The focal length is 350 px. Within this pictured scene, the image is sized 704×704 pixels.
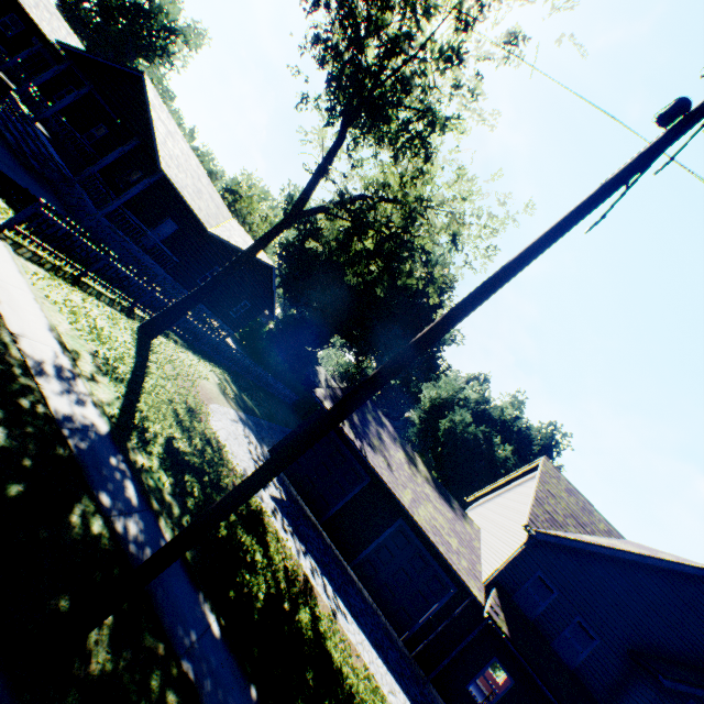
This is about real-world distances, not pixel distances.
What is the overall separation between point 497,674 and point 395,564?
2458cm

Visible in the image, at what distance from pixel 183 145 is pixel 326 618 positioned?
75.0ft

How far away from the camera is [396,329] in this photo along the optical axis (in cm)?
5112

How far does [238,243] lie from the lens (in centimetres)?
2194

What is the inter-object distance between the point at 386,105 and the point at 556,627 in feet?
66.3

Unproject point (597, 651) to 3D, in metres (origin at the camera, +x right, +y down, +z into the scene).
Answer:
(9.45, 11.52, 13.53)

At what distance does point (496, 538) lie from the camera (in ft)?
55.8

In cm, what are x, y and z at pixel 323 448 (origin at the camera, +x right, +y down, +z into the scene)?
(-132, 454, 1661)

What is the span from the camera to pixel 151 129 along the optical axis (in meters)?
16.6

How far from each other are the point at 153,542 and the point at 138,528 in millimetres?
358

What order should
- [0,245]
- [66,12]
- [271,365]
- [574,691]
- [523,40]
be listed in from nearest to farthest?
[0,245] → [523,40] → [574,691] → [271,365] → [66,12]

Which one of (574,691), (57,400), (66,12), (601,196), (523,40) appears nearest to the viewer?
(601,196)

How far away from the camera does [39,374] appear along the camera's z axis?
638cm

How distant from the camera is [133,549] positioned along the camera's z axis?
545cm

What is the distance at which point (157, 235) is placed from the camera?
68.9ft

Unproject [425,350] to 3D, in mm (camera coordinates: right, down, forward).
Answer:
(863, -19, 4152)

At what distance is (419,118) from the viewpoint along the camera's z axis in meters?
12.9

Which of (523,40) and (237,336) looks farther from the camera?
(237,336)

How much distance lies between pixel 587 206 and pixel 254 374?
24.5 meters

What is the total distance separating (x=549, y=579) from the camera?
47.1 ft

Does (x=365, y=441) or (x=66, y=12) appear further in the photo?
(x=66, y=12)

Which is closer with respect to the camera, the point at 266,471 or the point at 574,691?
the point at 266,471

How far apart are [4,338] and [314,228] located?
34.8 meters
